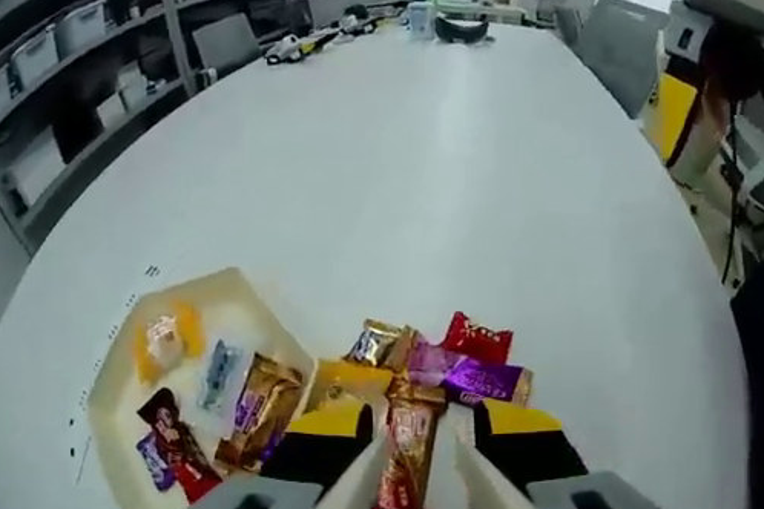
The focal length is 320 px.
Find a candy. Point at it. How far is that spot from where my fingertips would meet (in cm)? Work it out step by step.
Where the fingertips would meet: at (414, 385), depth ≈ 12.4 cm
Candy: at (487, 345), depth ≈ 20.1 cm
Ahead = object depth − fingertip depth = 20.1 − 12.4 = 7.7 cm
Right of the fingertips ≈ 4.5 cm
Down from the fingertips ≈ 0.4 cm
Distance = √(ahead² + right² + down²) = √(7.7² + 4.5² + 0.4²) = 8.9 cm
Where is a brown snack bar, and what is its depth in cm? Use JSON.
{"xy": [272, 388], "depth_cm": 17.4}
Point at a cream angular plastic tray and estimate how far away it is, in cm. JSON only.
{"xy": [235, 311], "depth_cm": 22.2}
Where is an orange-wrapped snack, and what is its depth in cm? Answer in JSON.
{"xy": [174, 338], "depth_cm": 19.1}
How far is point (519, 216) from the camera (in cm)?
29.3
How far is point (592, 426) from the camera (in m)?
0.165
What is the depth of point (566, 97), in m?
0.518
